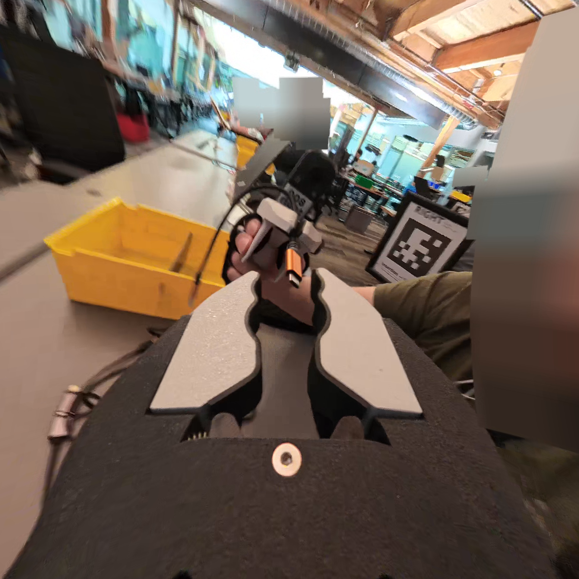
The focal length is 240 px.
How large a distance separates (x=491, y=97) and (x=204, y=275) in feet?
23.804

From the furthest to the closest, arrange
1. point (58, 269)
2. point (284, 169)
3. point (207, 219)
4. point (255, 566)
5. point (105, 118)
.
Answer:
point (284, 169)
point (105, 118)
point (207, 219)
point (58, 269)
point (255, 566)

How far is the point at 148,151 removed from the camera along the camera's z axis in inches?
147.36

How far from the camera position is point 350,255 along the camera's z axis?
3.313 meters

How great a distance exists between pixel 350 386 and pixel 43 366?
39.3 cm

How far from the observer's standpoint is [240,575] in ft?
0.120

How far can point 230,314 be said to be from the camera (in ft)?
0.307

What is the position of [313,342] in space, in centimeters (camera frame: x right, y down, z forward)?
(5.1, 11.1, 51.2)

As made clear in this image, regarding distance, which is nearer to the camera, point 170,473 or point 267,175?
point 170,473

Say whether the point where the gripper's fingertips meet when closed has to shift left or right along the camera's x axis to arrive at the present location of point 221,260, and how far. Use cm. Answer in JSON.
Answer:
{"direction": "left", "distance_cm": 15.9}

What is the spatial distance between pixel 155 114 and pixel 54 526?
6624mm

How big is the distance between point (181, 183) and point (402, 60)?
5853mm

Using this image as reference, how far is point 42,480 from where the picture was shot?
220 mm

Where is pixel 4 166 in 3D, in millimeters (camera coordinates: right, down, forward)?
(-2230, -960, 1902)

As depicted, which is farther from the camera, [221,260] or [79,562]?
[221,260]

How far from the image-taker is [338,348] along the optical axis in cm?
8.0

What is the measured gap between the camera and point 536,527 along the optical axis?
0.841 ft

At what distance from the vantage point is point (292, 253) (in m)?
0.153

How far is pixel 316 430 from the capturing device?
35.4 centimetres

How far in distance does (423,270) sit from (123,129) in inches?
191.98

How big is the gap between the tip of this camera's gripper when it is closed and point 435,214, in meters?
0.774

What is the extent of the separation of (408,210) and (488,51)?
17.915 feet

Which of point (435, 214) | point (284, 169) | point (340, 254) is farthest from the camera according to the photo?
point (340, 254)

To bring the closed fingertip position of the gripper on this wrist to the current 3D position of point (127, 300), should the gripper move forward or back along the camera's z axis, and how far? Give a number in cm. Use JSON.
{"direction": "forward", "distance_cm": 24.3}

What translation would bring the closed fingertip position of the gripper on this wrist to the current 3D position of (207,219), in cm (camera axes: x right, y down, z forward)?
(-29.9, -24.6, 74.3)

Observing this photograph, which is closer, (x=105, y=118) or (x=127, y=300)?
(x=127, y=300)

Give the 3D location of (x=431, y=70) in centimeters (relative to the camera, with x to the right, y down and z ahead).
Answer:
(273.2, -420.7, 465.8)
